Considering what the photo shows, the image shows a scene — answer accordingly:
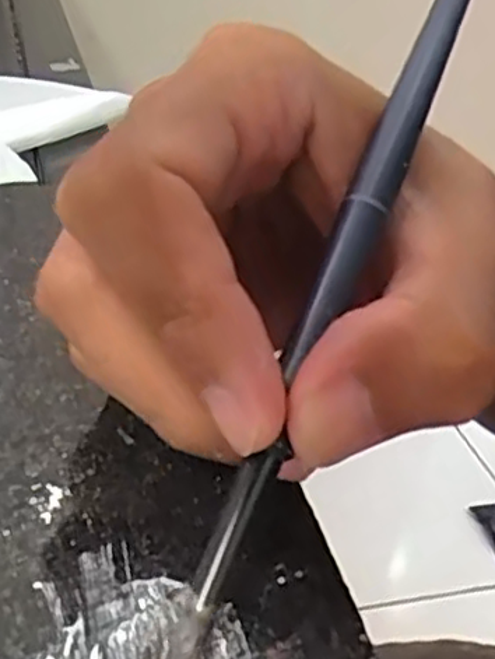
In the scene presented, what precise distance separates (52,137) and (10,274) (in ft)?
0.438

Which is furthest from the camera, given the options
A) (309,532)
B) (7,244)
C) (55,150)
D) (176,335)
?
(55,150)

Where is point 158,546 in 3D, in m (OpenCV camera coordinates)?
(-0.015, 0.037, 0.137)

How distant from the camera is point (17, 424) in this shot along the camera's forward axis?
156mm

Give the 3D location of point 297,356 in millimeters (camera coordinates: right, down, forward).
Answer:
(8, 4, 129)

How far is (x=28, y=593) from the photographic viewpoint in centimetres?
12.6

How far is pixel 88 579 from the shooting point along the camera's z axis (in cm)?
13.0

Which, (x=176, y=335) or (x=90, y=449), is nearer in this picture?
(x=176, y=335)

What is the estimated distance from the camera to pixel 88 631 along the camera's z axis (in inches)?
4.80

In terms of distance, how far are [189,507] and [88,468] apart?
21 millimetres

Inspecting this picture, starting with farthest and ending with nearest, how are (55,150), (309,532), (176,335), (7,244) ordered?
(55,150) > (7,244) > (309,532) > (176,335)

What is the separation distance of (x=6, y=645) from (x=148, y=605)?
0.022 m

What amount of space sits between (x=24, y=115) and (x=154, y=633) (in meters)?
0.247

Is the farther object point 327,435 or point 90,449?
point 90,449

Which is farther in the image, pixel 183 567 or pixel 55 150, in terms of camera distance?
pixel 55 150

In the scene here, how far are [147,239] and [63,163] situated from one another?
22.9 centimetres

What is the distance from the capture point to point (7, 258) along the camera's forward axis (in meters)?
0.208

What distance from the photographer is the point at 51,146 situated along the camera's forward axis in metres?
0.318

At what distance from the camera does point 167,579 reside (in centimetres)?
13.1

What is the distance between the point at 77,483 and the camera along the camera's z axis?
5.76 inches

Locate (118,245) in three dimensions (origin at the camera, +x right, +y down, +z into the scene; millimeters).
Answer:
(-19, -12, 116)

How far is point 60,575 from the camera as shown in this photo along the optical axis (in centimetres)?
12.9
